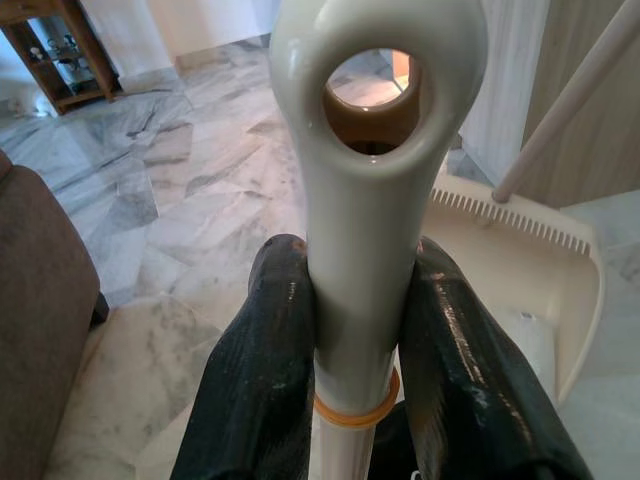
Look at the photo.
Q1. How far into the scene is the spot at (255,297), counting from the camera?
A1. about 7.3 centimeters

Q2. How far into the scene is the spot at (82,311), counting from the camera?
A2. about 90.5 centimeters

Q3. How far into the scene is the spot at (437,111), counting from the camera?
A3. about 6.0 centimeters

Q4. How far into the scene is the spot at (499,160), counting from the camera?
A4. about 99.9 centimeters

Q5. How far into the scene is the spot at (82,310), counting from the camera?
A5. about 90.5 centimeters

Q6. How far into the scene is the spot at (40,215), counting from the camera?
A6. about 83.5 centimeters

